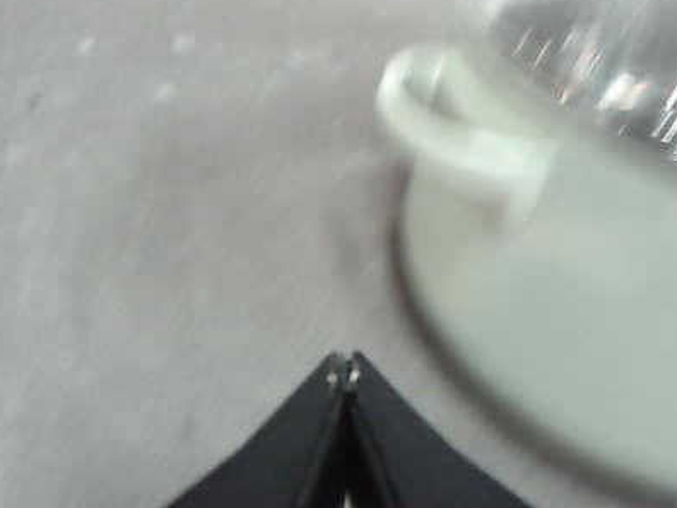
<question>Compare the depth of point [592, 332] and point [375, 5]. Which is farther? Use a full sentence.</question>
<answer>Of point [592, 332] and point [375, 5], the one farther from the camera is point [375, 5].</answer>
<question>I'd like the distance from the camera to point [571, 245]. Use a full sentence.</question>
<answer>From the viewpoint of this photo, point [571, 245] is 9.5 inches away.</answer>
<question>Camera-to-point [481, 154] range? Use a full sentence.</question>
<answer>From the lens, point [481, 154] is about 9.5 inches away.</answer>
<question>Can you see whether the pot @ [640, 307] or point [416, 370] is farther from the camera? Use a full sentence.</question>
<answer>When the pot @ [640, 307] and point [416, 370] are compared by camera distance, the farther is point [416, 370].</answer>
<question>Is distance camera to point [616, 337] smaller than 4 inches? True or false?</question>
<answer>False</answer>
